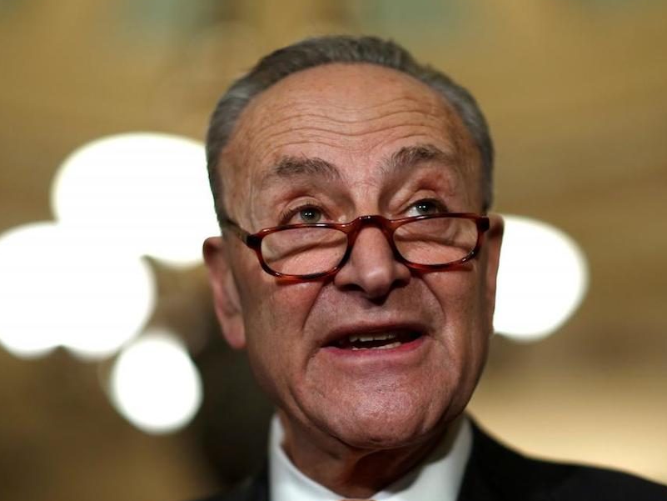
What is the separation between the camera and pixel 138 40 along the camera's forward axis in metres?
3.20

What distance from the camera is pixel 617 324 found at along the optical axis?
2.91 m

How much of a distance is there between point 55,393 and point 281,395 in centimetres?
145

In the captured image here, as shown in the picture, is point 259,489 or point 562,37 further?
point 562,37

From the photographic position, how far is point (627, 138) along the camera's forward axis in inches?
118

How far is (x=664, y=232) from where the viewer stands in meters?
2.92

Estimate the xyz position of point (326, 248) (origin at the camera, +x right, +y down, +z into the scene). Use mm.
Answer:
(-11, -3, 1648)

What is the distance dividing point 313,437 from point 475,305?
35 cm

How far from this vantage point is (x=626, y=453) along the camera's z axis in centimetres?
280

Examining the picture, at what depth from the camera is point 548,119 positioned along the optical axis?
10.2 ft

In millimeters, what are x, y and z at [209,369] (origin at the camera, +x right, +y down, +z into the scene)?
(-363, 349, 2979)

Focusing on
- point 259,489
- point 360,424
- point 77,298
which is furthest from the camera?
point 77,298

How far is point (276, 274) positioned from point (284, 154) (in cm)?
21

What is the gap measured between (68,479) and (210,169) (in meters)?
1.35

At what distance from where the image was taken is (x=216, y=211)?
192 centimetres

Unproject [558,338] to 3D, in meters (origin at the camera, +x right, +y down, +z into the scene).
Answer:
(0.65, 0.26, 2.93)

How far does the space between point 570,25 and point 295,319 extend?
1867 millimetres

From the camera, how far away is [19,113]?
3.03 m

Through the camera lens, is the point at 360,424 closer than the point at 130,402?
Yes

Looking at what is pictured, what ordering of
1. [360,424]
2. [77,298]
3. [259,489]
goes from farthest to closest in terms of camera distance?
[77,298] → [259,489] → [360,424]

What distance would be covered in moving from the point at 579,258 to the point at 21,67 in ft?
5.78

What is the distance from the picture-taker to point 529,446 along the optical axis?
2.89 m

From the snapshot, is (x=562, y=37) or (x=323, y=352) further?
(x=562, y=37)
